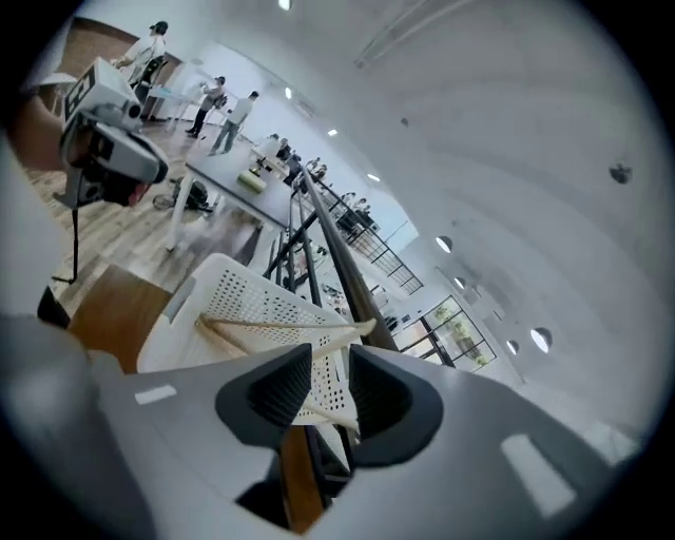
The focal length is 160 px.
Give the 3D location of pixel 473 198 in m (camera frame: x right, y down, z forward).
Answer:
(3.357, -1.626, 2.926)

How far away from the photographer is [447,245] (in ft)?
11.41

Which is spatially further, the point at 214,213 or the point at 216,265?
the point at 214,213

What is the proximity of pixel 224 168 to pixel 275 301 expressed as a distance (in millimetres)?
1322

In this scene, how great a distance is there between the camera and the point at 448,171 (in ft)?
9.98

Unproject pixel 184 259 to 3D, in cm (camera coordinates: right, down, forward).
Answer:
(-131.9, -5.8, 110.6)

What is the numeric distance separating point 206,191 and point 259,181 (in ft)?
3.35

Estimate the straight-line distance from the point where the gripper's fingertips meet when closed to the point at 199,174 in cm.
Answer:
125.5

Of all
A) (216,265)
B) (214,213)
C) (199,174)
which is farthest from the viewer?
(214,213)

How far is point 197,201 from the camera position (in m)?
1.46

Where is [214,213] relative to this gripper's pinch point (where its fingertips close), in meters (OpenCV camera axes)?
(-1.548, -0.749, 1.651)

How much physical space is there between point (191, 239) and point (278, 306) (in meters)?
1.63

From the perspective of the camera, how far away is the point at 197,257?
4.065ft

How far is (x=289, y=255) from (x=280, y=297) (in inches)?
33.45

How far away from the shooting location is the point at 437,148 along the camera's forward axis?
277.6cm

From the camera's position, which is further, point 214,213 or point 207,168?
point 214,213

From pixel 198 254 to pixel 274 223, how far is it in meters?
0.92

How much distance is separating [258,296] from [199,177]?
1.04 metres

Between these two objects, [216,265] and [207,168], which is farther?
[207,168]

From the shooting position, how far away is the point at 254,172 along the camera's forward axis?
135.1 centimetres

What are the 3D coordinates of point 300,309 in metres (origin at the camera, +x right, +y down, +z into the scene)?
(-0.082, 0.107, 0.385)

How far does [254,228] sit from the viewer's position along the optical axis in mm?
2211

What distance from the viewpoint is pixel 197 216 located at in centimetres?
149.9

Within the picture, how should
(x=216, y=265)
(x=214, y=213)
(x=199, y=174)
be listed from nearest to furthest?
(x=216, y=265) → (x=199, y=174) → (x=214, y=213)

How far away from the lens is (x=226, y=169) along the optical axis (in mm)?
1020
